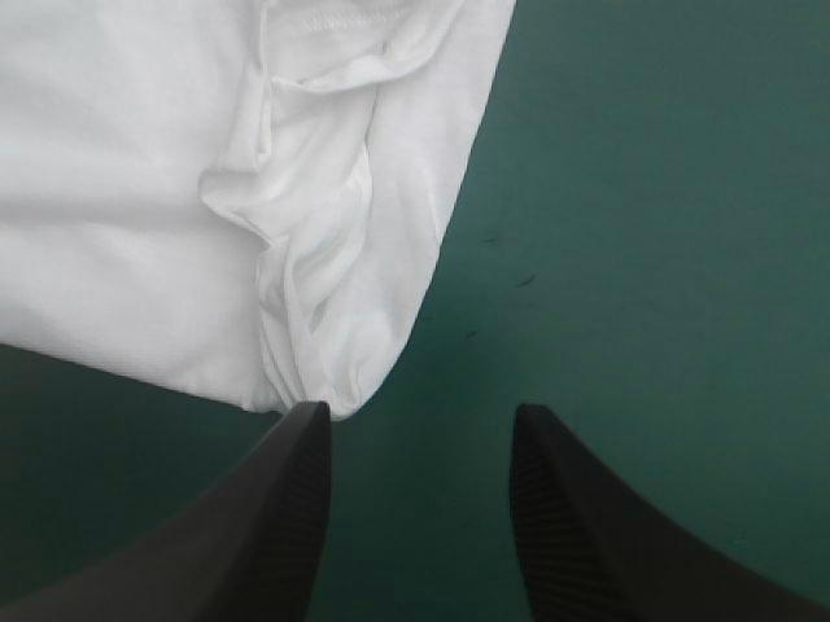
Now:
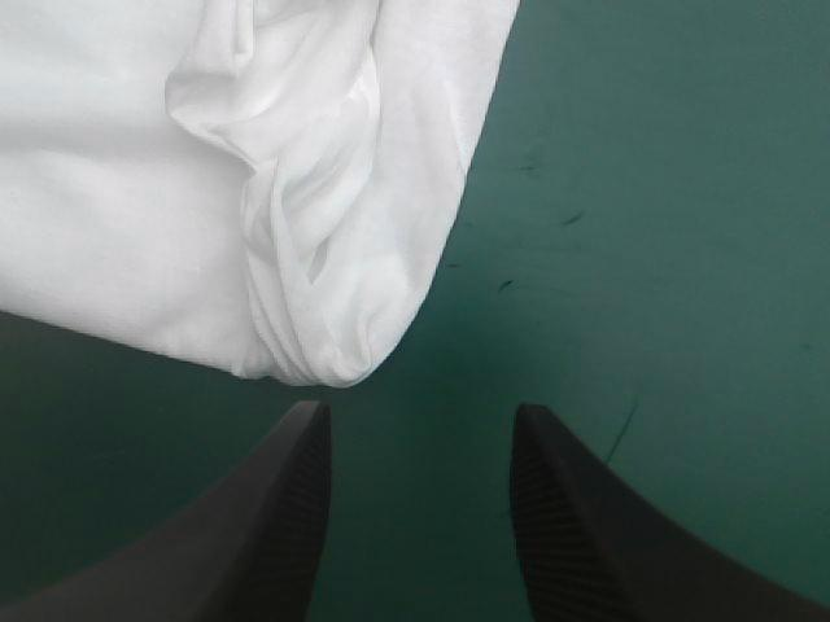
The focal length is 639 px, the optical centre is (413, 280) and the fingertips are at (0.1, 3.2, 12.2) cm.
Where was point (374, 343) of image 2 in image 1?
[362, 384]
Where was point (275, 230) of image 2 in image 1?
[287, 294]
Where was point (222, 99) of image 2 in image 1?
[243, 185]
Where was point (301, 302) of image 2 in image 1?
[305, 352]
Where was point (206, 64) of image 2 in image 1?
[236, 164]
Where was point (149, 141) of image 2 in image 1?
[180, 217]
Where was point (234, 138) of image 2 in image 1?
[252, 218]
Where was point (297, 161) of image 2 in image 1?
[306, 239]
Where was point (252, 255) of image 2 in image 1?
[264, 313]
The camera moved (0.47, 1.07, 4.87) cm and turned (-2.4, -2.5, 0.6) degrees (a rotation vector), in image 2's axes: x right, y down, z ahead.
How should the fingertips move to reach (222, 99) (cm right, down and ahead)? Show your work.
Same point in image 1: (243, 185)
Lens distortion: small
With the camera's turn undone = (243, 185) rotated by (2.4, 2.5, -0.6) degrees = (270, 160)
Disparity in y = 160 - 99 = 61 px
Pixels from centre = 160 - 280 = -120 px
Depth = (focal length * move down - pixels from centre * move ahead) / disparity = (639 * 1.07 - (-120) * 4.87) / 61 = (683.73 - (-584.4)) / 61 = 1268.13 / 61 = 20.8 cm
Right of the camera = (x - centre x) * depth / focal length = (222 - 413) * 20.8 / 639 = -6.2 cm
Down from the camera = (y - centre y) * depth / focal length = (99 - 280) * 20.8 / 639 = -5.9 cm
From the fingertips = (right, down, depth) - fingertips = (-6.2, -5.9, 20.8) - (0.1, 3.2, 12.2) = (-6.3, -9.1, 8.6) cm
Would closing now pinch that exact spot? no
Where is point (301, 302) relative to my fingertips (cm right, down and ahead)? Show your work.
Same point in image 1: (305, 352)
Lens distortion: small
With the camera's turn undone = (305, 352) rotated by (2.4, 2.5, -0.6) degrees = (334, 326)
Disparity in x = 334 - 301 = 33 px
Pixels from centre = 334 - 413 = -79 px
Depth = (focal length * move right - pixels from centre * move ahead) / disparity = (639 * 0.47 - (-79) * 4.87) / 33 = (300.33 - (-384.73)) / 33 = 685.06 / 33 = 20.8 cm
Right of the camera = (x - centre x) * depth / focal length = (301 - 413) * 20.8 / 639 = -3.6 cm
Down from the camera = (y - centre y) * depth / focal length = (302 - 280) * 20.8 / 639 = 0.7 cm
From the fingertips = (right, down, depth) - fingertips = (-3.6, 0.7, 20.8) - (0.1, 3.2, 12.2) = (-3.7, -2.5, 8.6) cm
Would closing now pinch that exact spot? no
